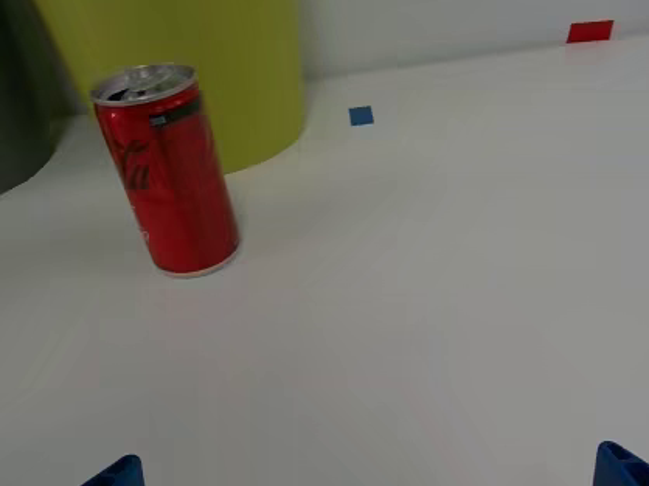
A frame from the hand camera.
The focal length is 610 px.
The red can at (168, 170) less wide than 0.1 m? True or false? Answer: true
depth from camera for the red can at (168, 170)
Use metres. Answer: 0.302 m
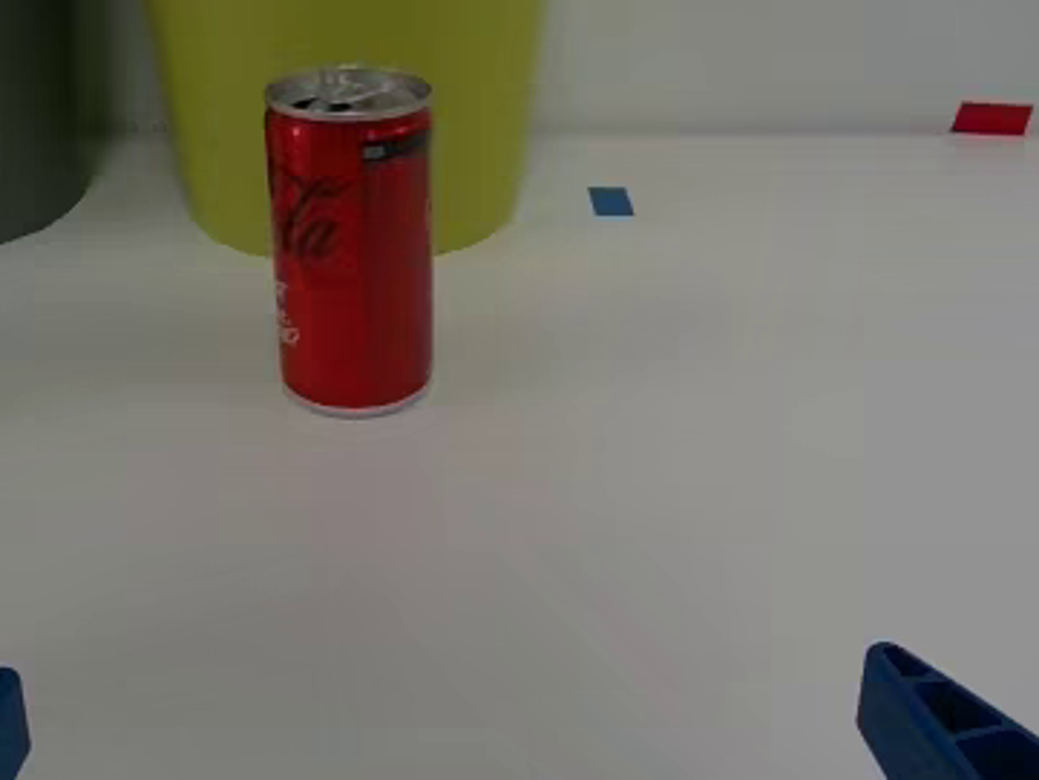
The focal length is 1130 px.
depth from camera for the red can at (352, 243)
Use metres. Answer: 0.345 m
